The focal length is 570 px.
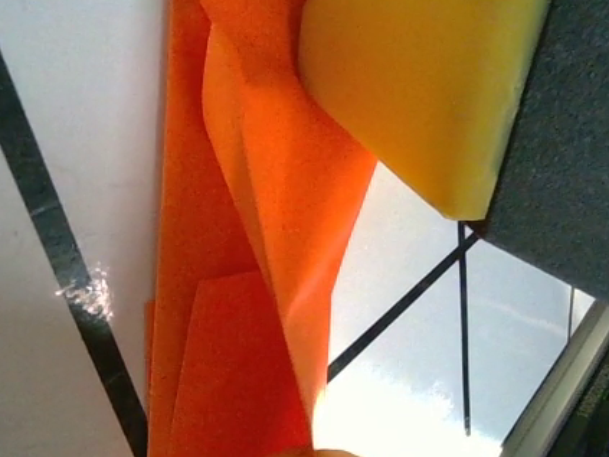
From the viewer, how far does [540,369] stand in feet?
0.781

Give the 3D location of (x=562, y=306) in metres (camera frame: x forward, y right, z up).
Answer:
(0.245, 0.112, -0.034)

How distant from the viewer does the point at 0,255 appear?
0.064 meters

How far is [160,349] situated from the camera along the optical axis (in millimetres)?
82

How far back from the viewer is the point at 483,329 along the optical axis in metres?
0.180

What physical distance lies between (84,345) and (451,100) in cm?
5.7

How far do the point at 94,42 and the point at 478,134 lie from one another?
0.048 metres

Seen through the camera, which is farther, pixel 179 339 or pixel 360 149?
pixel 360 149

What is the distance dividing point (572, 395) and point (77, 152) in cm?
28.8

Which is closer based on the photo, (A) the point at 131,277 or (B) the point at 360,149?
(A) the point at 131,277

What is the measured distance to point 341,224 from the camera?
0.107 meters

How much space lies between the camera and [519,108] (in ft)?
0.228

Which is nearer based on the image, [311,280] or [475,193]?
[475,193]

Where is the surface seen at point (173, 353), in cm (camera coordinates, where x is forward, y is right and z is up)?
(8.4, -2.0, -1.9)

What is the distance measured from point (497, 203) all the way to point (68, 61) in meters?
0.056

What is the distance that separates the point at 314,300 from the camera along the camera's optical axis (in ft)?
0.343

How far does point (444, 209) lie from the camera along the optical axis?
78 mm

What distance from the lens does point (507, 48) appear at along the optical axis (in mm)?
66

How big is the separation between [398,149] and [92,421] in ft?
0.186

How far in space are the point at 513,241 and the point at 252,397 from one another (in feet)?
0.160

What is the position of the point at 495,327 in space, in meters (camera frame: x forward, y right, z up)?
(0.187, 0.064, -0.033)
